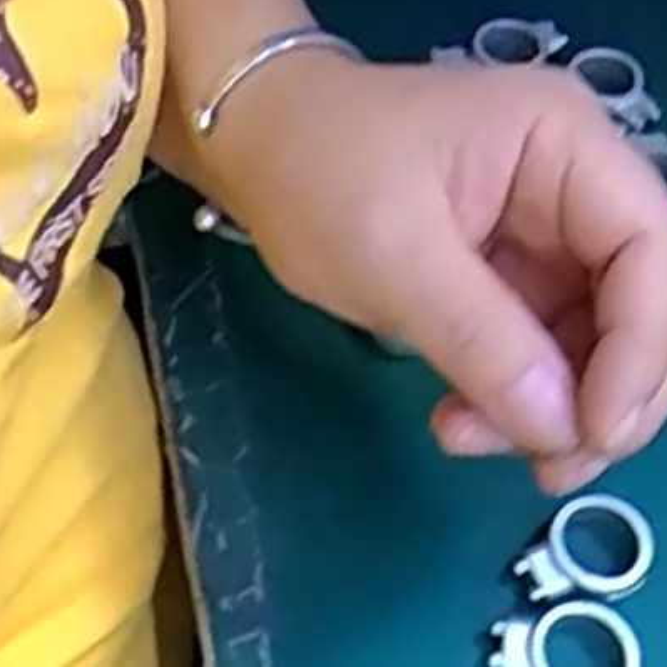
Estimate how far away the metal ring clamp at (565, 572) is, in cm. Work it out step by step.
Edge pixels: (512, 563), (653, 562)
Real size ≈ 3.5 cm
Size in the image = √((653 − 512)² + (563 − 562)²) = 141 px
Focal length ≈ 1230 px
Distance from the camera = focal length × real size ÷ size in the image = 1230 × 3.5 ÷ 141 = 30.5 cm
